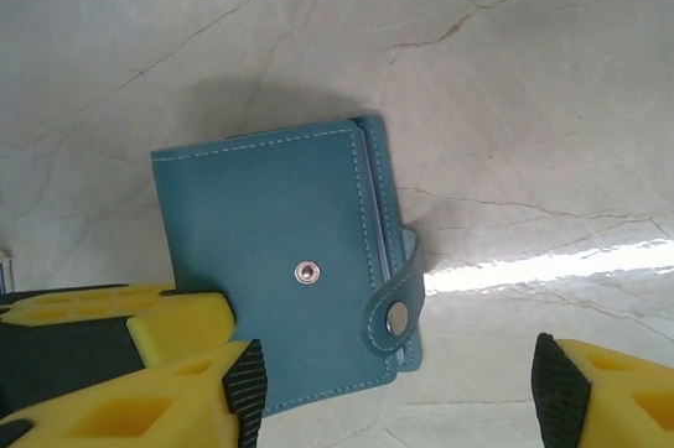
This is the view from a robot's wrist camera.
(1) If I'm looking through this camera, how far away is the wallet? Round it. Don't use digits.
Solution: seventeen centimetres
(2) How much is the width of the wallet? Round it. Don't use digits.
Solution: nine centimetres
